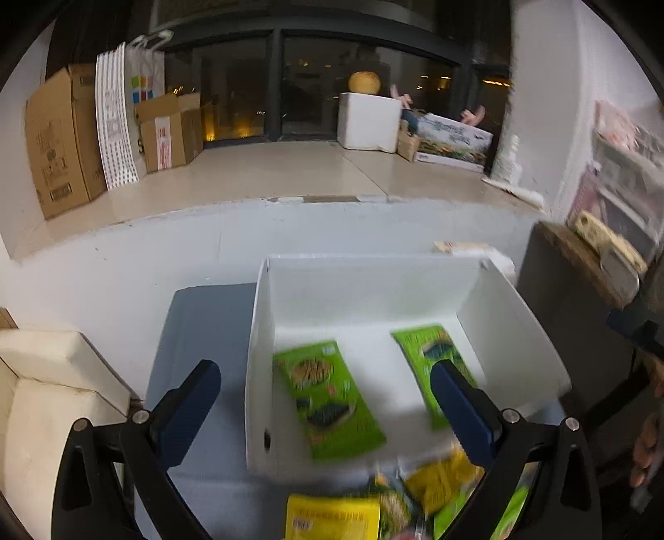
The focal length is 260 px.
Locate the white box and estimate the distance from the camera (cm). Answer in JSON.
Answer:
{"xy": [506, 316], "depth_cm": 25.4}

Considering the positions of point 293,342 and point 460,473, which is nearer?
point 460,473

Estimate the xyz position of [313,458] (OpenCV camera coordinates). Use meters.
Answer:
(-0.014, 0.166, 0.209)

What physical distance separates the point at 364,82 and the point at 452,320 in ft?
2.241

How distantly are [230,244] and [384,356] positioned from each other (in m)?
0.289

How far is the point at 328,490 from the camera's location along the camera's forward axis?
0.621 ft

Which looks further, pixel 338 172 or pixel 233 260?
pixel 338 172

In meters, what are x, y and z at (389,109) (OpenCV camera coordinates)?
(0.179, -0.514, 0.590)

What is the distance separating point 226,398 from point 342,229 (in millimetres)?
307

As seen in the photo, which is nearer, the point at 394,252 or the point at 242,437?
the point at 242,437

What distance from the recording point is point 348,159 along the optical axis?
57.6 cm

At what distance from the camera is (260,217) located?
0.371 metres

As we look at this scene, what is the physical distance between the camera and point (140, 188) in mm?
432

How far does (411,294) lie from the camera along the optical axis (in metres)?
0.317

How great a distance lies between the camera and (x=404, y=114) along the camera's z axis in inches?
23.87

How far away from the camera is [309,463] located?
206 mm

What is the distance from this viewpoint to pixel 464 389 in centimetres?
8.0

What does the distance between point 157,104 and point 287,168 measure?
40.6 cm
